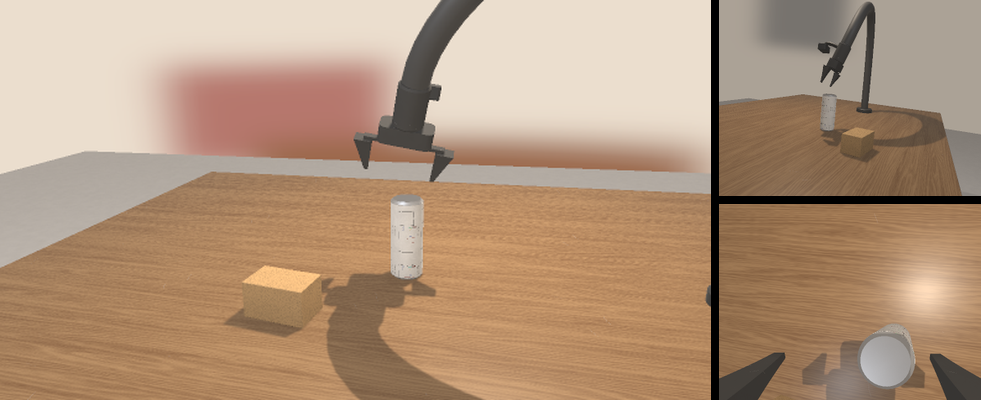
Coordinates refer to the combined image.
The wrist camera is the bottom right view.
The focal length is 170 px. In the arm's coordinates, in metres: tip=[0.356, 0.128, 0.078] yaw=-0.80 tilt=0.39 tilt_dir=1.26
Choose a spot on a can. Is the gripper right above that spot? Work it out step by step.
Can: at (887, 357)
Going straight down, the gripper lands at: (868, 346)
Gap right in the picture ≈ 0.018 m
Gap up in the picture ≈ -0.009 m
Picture right, in the arm's axes = (cos(yaw), sin(yaw)) = (cos(-0.80), sin(-0.80)) = (0.697, -0.717)
Picture up, in the arm's axes = (-sin(yaw), cos(yaw)) = (0.717, 0.697)
Move = gap right * picture right + gap up * picture up = 0.018 * (0.697, -0.717) + (-0.009) * (0.717, 0.697) = (0.006, -0.019) m
Target = tip + move = (0.356, 0.128) + (0.006, -0.019) = (0.362, 0.109) m
Length of the move = sqrt(0.006^2 + (-0.019)^2) = 0.01992 m
Lined up (within 0.02 m)? 0.01992 < 0.02, so yes
